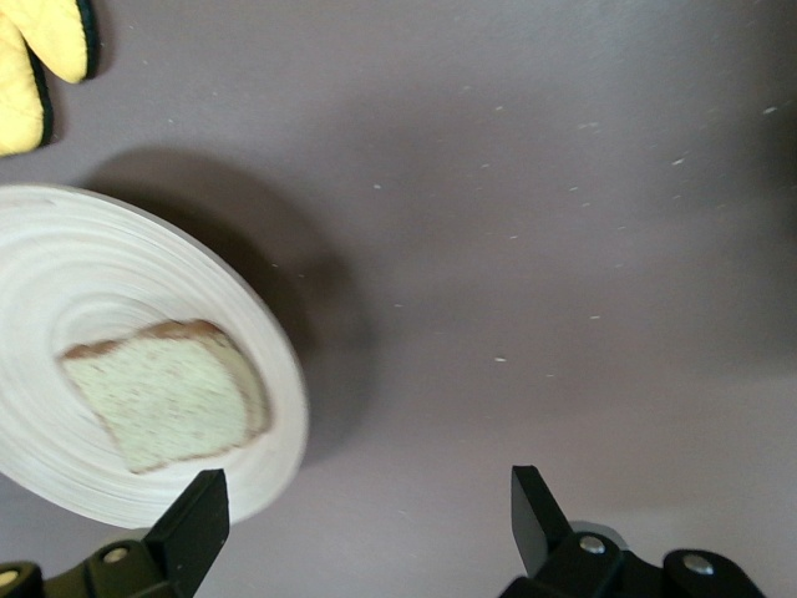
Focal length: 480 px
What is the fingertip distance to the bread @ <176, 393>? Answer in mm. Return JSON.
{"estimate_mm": 258}

